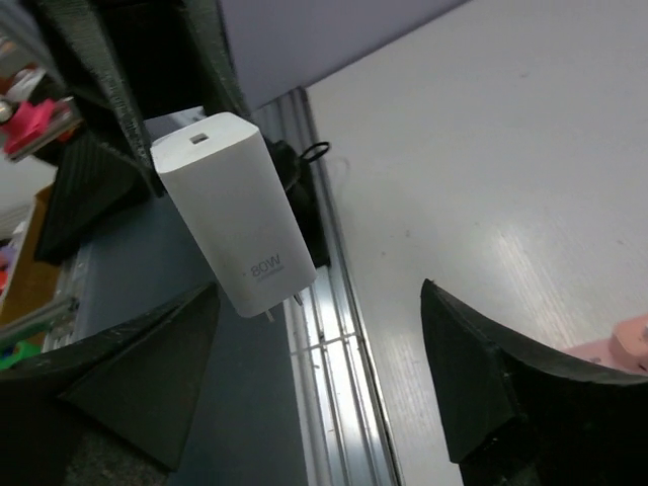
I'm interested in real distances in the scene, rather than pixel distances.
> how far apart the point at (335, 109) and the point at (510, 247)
387 mm
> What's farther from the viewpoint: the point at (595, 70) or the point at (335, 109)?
the point at (335, 109)
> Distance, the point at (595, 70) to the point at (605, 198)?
195 mm
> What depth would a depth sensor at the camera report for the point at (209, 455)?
477 mm
